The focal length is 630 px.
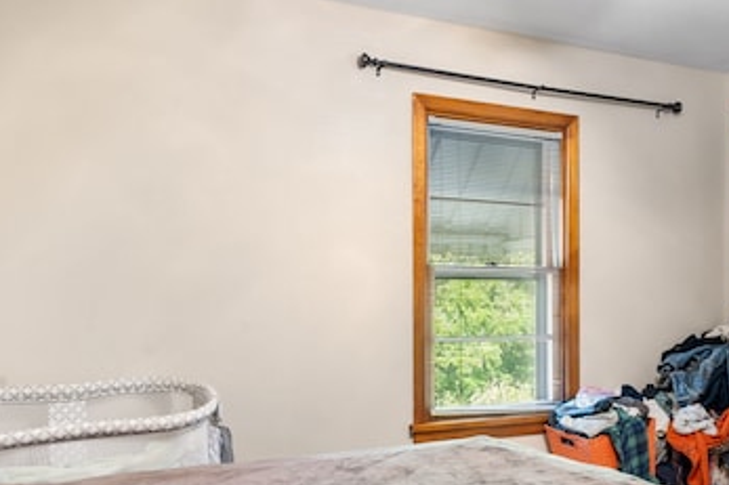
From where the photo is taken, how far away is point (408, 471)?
1482 millimetres

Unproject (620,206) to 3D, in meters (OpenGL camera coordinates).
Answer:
(1.43, 0.19, -3.42)

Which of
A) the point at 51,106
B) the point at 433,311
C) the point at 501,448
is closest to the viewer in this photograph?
the point at 501,448

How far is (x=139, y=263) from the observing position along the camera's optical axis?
2.61 metres

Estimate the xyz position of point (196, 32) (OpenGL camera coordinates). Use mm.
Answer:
(-678, 851, -2785)

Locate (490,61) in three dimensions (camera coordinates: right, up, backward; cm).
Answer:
(64, 89, -321)

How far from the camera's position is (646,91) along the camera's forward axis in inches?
139

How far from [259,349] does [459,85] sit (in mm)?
1588

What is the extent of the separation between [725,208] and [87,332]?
3477 mm

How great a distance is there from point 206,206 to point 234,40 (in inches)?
28.2

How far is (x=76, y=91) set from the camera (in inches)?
103

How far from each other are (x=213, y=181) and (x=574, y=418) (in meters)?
2.00

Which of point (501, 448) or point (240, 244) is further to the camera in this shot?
point (240, 244)

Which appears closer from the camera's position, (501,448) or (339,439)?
(501,448)

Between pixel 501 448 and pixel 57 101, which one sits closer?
pixel 501 448

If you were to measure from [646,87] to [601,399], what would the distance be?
1.79 meters

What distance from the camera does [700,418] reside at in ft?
9.41

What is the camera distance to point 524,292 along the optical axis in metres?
3.32

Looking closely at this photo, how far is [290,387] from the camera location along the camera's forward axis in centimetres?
273

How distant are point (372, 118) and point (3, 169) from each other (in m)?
1.49

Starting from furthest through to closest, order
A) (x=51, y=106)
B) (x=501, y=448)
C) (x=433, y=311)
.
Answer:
1. (x=433, y=311)
2. (x=51, y=106)
3. (x=501, y=448)

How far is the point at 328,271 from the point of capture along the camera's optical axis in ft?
9.33

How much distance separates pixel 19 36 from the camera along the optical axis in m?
2.58
